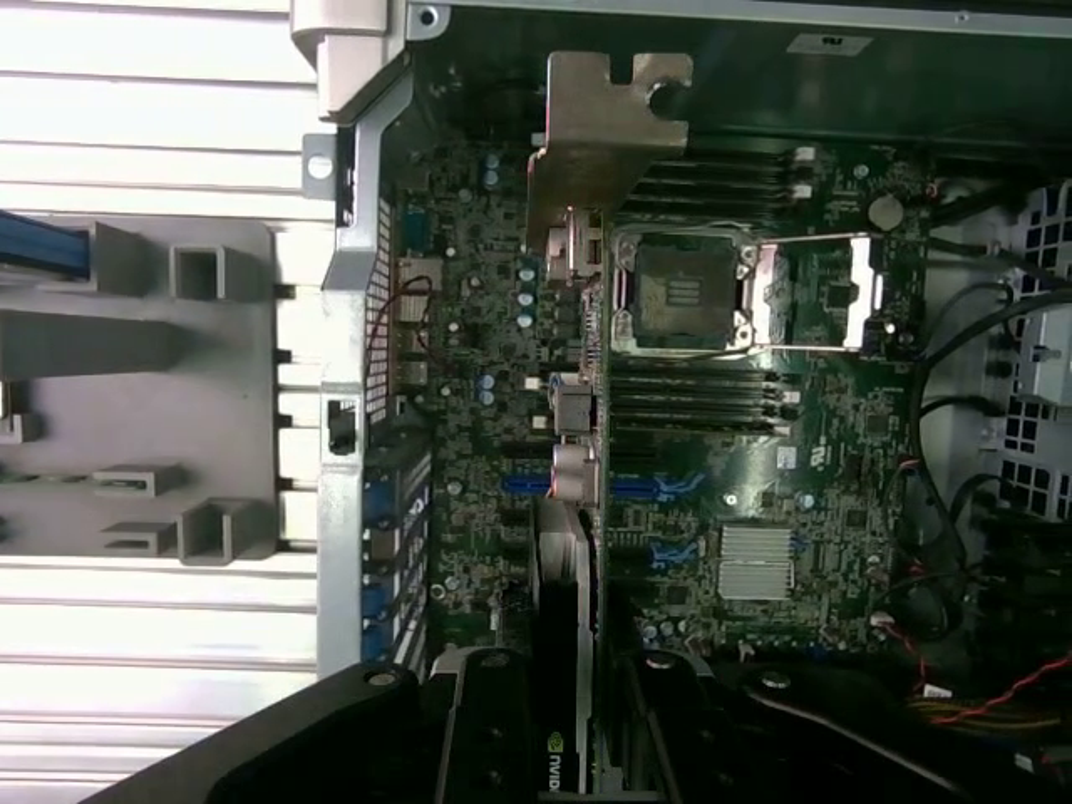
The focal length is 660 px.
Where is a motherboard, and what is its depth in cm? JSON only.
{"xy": [749, 443], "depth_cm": 39.2}
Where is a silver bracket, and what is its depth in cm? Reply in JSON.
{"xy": [605, 129], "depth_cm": 10.9}
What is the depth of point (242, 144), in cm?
39.3
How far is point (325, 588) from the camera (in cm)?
24.4
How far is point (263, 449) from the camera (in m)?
0.405
